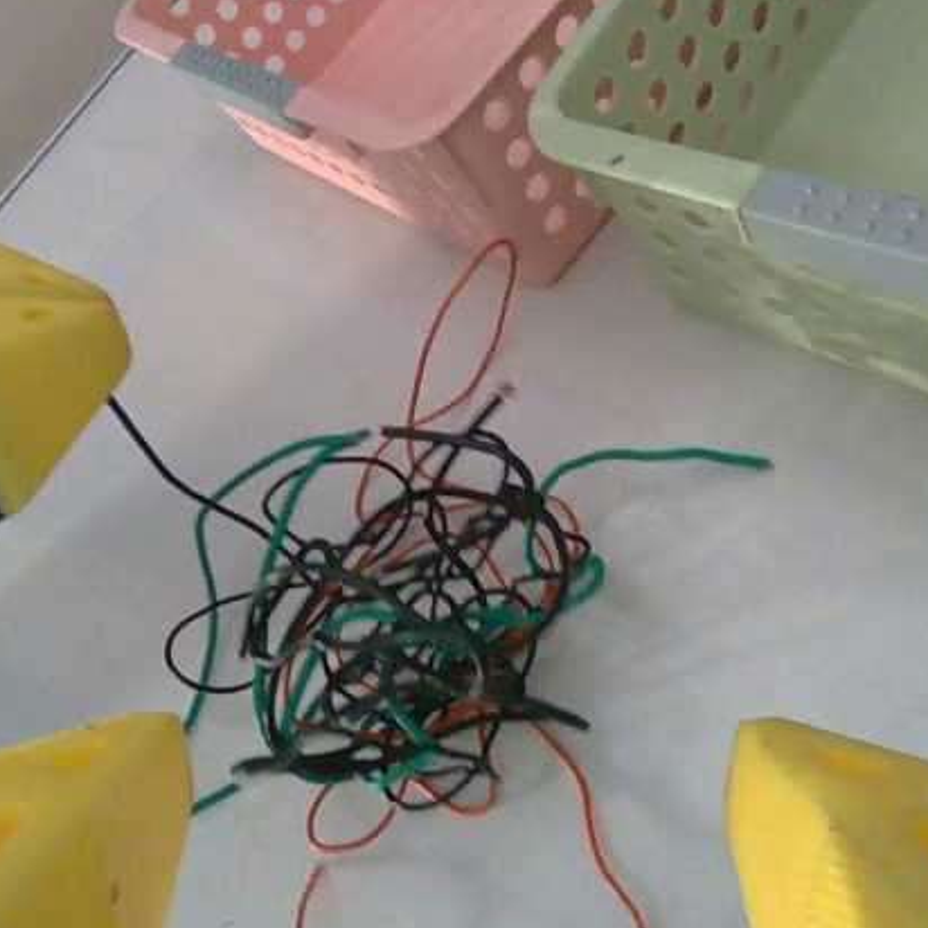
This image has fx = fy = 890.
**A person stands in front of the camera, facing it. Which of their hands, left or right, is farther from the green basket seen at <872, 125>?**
right

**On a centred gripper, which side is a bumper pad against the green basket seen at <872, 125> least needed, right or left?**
left

